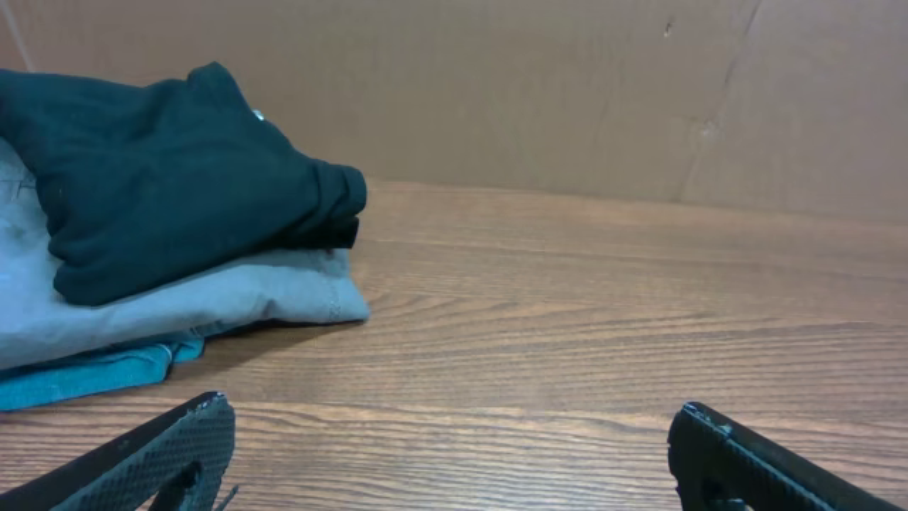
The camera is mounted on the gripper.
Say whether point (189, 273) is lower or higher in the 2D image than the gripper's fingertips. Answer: higher
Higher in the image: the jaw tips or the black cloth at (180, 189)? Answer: the black cloth at (180, 189)
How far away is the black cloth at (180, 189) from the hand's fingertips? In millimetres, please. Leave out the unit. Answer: 259
